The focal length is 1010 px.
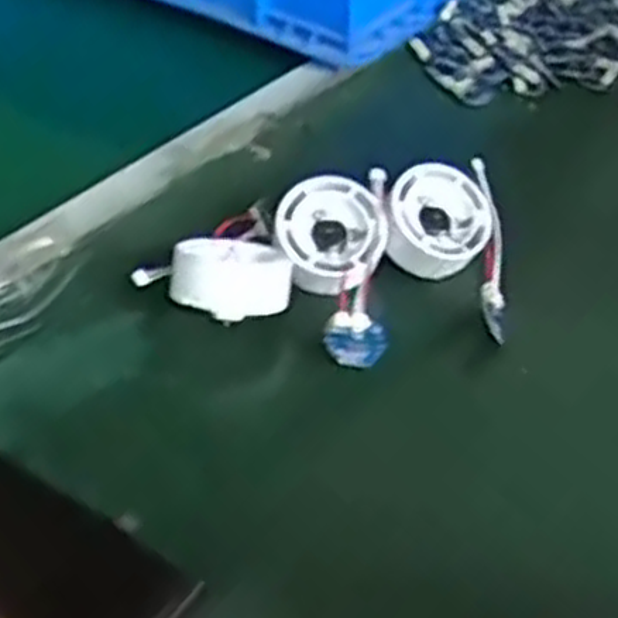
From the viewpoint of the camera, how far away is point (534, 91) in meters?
0.663

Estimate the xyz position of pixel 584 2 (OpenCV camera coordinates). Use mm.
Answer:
(211, -235, 746)

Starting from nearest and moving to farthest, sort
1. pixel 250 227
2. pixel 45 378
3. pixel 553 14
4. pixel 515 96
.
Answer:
pixel 45 378 < pixel 250 227 < pixel 515 96 < pixel 553 14

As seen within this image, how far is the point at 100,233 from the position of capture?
20.70 inches

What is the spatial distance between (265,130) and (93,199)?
0.354ft

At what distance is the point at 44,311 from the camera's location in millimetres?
485

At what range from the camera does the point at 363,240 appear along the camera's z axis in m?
0.495

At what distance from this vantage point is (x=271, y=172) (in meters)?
0.579

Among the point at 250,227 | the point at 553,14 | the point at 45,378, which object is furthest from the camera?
the point at 553,14

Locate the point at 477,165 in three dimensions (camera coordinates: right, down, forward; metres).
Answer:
(0.087, -0.074, 0.513)

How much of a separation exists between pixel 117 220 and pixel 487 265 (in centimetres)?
19.4

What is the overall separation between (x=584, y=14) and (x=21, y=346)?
1.609ft

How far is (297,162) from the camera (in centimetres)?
59.2

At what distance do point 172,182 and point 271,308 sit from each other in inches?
4.67

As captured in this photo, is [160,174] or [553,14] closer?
[160,174]

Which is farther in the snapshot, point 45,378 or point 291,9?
point 291,9

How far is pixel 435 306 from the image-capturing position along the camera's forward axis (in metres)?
0.491

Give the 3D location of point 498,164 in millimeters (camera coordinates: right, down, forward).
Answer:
(116, -89, 607)

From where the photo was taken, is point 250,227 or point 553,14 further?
point 553,14

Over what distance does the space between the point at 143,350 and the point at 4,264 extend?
99 mm

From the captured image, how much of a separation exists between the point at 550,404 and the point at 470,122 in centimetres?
24.7

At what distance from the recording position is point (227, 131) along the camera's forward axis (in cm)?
59.1

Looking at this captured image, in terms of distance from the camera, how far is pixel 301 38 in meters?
0.674
